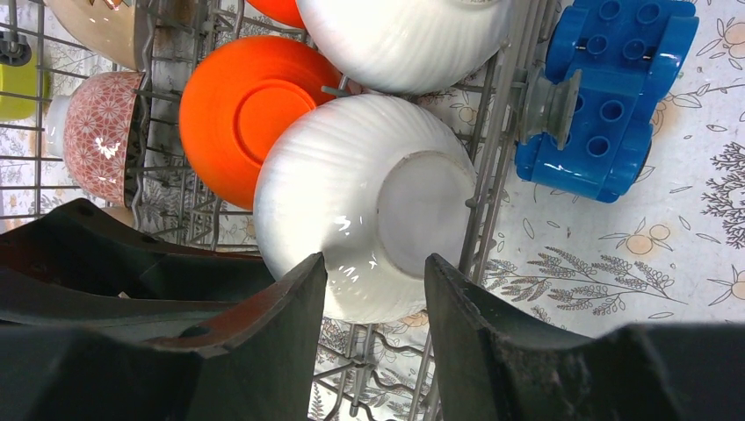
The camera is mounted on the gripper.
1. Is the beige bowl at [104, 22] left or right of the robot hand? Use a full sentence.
Aligning the TCP with the beige bowl at [104, 22] requires a shift to the left.
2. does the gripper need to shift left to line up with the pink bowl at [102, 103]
Yes
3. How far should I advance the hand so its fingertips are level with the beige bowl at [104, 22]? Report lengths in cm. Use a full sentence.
The forward offset of the beige bowl at [104, 22] from the gripper's fingertips along the approach axis is 18.8 cm.
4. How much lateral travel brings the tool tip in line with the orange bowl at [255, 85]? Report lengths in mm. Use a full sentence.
Seen from the wrist camera, the orange bowl at [255, 85] is offset from the fingertips by 61 mm to the left.
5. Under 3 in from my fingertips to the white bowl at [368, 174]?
Yes
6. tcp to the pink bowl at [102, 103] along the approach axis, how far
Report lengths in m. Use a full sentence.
Looking down the gripper's axis, the fingertips are behind the pink bowl at [102, 103] by 0.152 m.
